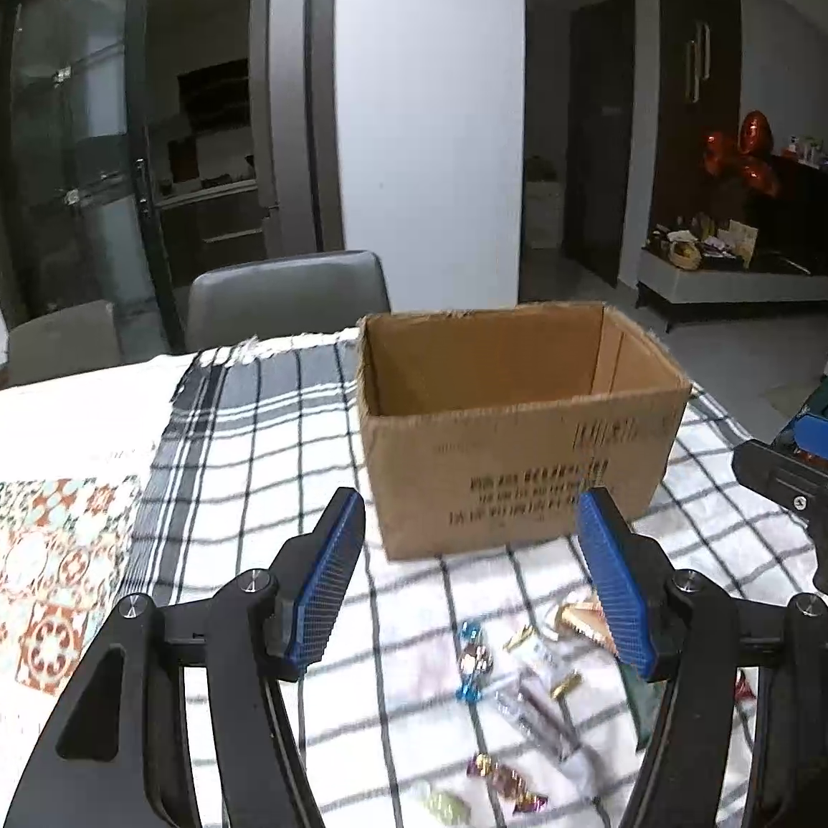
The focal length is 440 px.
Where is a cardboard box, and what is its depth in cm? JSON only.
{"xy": [489, 415], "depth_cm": 26.1}
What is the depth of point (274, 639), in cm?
6.5
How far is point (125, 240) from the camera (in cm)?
117.6
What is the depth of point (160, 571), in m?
0.299
